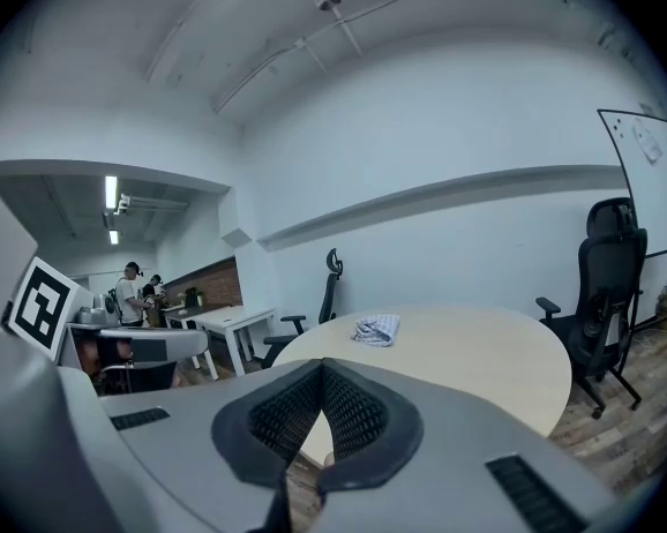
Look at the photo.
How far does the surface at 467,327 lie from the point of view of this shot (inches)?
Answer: Estimated at 21.2 inches.
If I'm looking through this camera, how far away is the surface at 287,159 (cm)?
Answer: Maybe 152.8 centimeters.
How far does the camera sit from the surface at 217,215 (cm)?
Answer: The surface at 217,215 sits about 225.0 centimeters away.
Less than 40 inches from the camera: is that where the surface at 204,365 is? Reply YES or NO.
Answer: NO.
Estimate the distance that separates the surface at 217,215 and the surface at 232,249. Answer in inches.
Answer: About 26.8 inches, straight-line.
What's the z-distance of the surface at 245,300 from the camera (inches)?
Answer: Maybe 74.7 inches.
